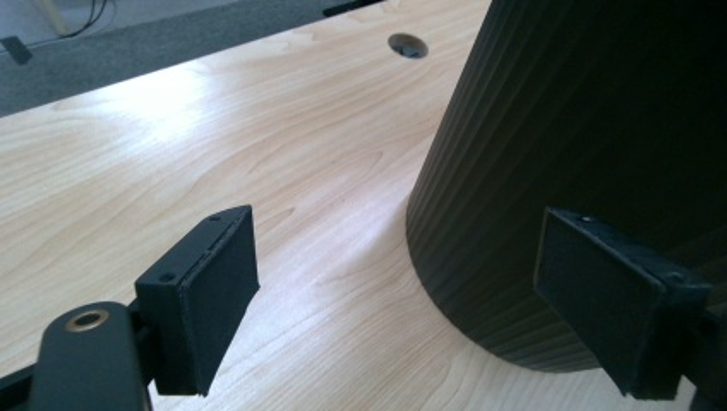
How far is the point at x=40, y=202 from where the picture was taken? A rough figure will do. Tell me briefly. About 245 mm from the camera.
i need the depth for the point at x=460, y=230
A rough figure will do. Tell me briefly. 205 mm or so.
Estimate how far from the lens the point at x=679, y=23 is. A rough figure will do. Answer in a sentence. The point at x=679, y=23 sits about 79 mm away.
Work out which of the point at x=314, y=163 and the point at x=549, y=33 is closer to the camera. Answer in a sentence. The point at x=549, y=33 is in front.
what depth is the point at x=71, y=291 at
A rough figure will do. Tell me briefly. Depth: 218 mm.
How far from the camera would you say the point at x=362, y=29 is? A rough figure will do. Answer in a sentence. It's roughly 434 mm from the lens.
